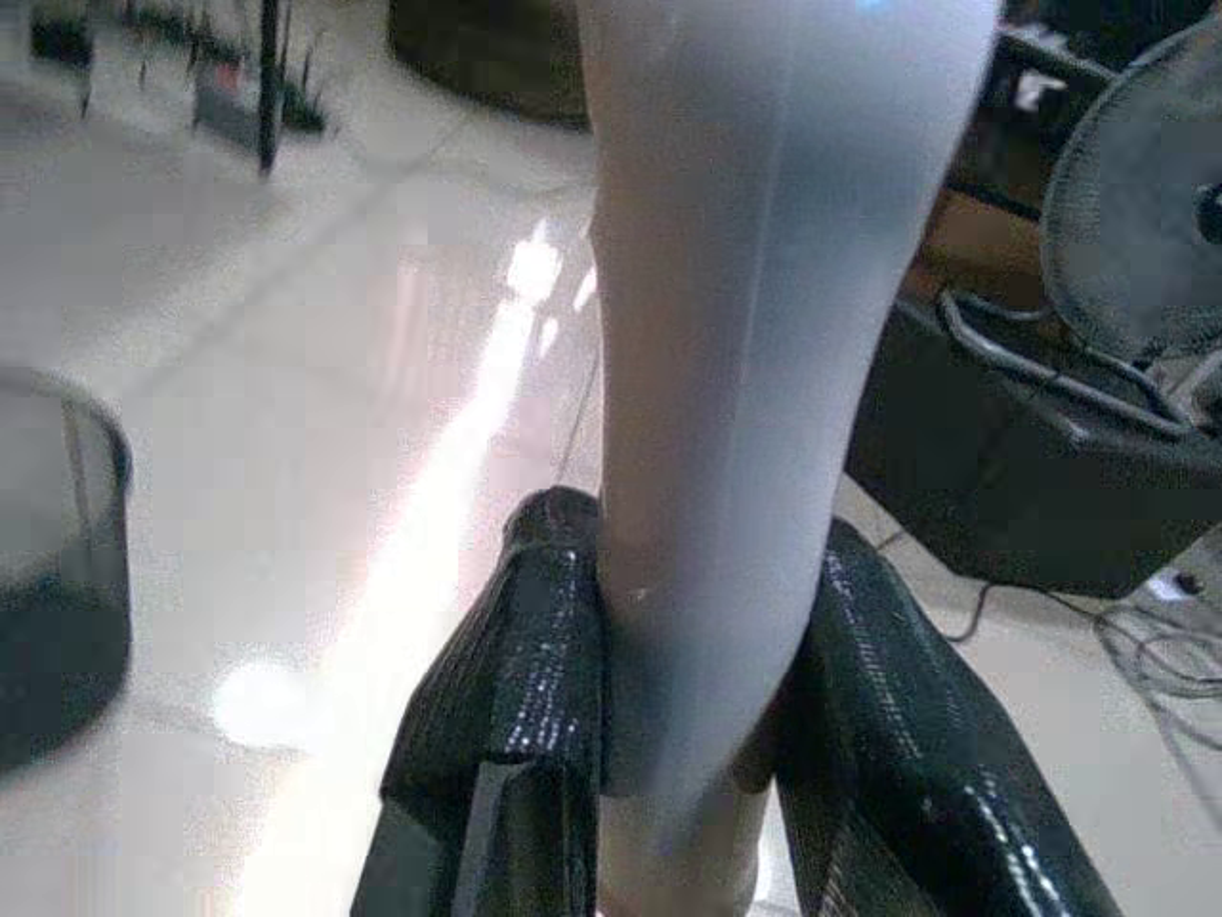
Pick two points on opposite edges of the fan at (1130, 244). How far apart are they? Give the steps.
True size ≈ 40.1 cm
Edge pixels: (1130, 63), (1130, 360)
Apparent size = 360 − 63 = 297 px
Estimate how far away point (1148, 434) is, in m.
1.07
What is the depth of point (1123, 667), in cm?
112.5
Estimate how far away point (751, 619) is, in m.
0.06
